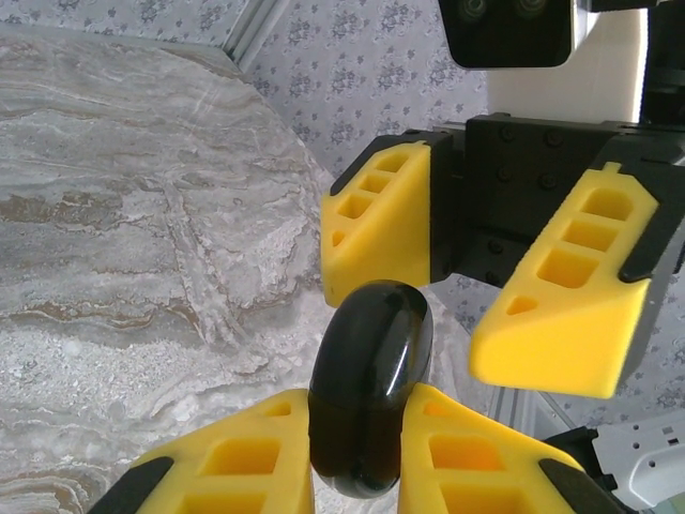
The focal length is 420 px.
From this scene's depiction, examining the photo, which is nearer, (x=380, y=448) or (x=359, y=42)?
(x=380, y=448)

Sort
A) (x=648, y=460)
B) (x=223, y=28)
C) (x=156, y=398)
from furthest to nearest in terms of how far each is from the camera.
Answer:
(x=223, y=28), (x=648, y=460), (x=156, y=398)

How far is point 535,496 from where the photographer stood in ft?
0.18

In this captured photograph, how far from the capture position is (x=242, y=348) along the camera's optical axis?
0.39 meters

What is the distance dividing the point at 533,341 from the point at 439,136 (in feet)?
0.29

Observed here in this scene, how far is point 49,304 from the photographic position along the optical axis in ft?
1.00

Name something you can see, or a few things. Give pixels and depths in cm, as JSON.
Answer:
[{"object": "glossy black case", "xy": [369, 387], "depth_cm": 7.7}, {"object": "marble table", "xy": [128, 214], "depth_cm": 39.6}]

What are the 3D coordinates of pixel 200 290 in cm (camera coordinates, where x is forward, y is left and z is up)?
(40.0, 14.0, -3.2)

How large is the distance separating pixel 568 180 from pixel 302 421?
0.12 metres

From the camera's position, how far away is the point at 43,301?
0.30 m

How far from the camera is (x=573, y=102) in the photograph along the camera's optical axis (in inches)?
5.77

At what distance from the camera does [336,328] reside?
8.5 cm

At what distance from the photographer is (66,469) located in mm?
257

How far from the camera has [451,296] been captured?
771mm

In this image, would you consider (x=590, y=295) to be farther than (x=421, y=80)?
No

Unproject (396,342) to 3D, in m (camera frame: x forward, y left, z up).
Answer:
(0.082, -0.010, -0.016)

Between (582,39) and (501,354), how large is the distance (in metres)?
0.10

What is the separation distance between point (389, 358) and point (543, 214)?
10.3cm
